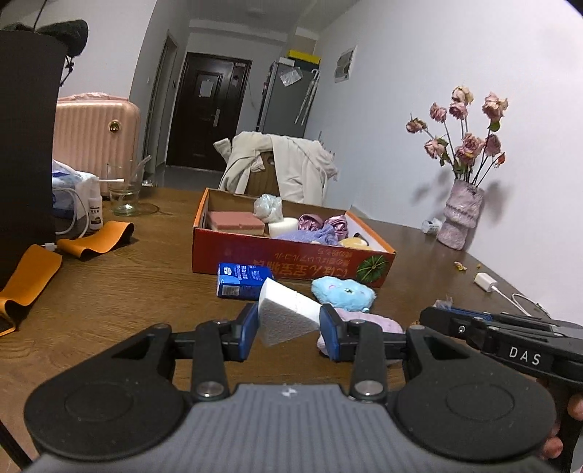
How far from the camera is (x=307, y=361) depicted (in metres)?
0.274

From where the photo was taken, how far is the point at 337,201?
2045 millimetres

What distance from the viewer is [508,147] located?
0.680 metres

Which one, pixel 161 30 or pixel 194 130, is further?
pixel 194 130

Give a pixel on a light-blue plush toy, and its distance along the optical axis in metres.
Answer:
[344,294], 0.347 metres

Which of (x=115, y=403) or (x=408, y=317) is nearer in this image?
(x=115, y=403)

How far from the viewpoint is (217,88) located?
13.171 feet

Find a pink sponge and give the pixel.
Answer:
(236,221)

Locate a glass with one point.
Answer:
[123,193]

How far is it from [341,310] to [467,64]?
1.230m

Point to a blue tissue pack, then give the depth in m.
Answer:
[240, 280], 0.344 m

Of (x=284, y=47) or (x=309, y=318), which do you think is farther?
(x=284, y=47)

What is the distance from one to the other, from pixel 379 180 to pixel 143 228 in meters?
1.368

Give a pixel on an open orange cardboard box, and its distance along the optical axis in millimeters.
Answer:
(292, 260), 398 millimeters

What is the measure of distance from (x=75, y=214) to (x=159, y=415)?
48.4cm

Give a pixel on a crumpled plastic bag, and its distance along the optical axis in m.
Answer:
(269, 206), 0.541 m

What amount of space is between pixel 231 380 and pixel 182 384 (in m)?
0.046

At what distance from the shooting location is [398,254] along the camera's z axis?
2.155ft

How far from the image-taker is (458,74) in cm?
87.3

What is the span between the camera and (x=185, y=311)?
0.982 feet

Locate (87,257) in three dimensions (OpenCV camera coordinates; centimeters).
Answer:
(-31.0, 2.2, 33.1)

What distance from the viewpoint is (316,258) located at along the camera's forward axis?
0.405 metres

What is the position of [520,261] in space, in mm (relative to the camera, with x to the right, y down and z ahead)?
(732, 58, 634)
